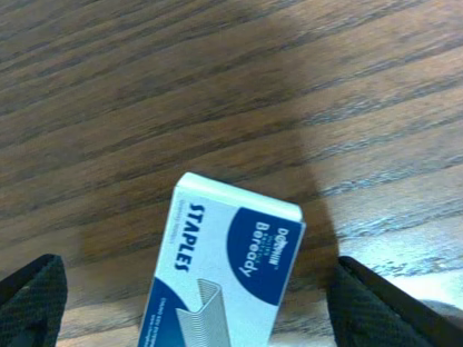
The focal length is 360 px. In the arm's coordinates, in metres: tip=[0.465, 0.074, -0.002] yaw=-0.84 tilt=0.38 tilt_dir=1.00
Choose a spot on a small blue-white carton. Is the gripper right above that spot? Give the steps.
Small blue-white carton: pixel (234, 229)
Where the gripper would land: (190, 274)
Gap right in the image ≈ 0.010 m
Gap up in the image ≈ 0.016 m
Image right, in the arm's axes = (cos(yaw), sin(yaw)) = (cos(-0.84), sin(-0.84)) = (0.667, -0.745)
Image up, in the arm's axes = (-sin(yaw), cos(yaw)) = (0.745, 0.667)
Move = gap right * image right + gap up * image up = 0.010 * (0.667, -0.745) + 0.016 * (0.745, 0.667) = (0.019, 0.003) m
Target = tip + move = (0.465, 0.074) + (0.019, 0.003) = (0.484, 0.077) m
Length of the move = sqrt(0.019^2 + 0.003^2) = 0.019 m
Lined up (within 0.02 m)? 0.019 < 0.02, so yes
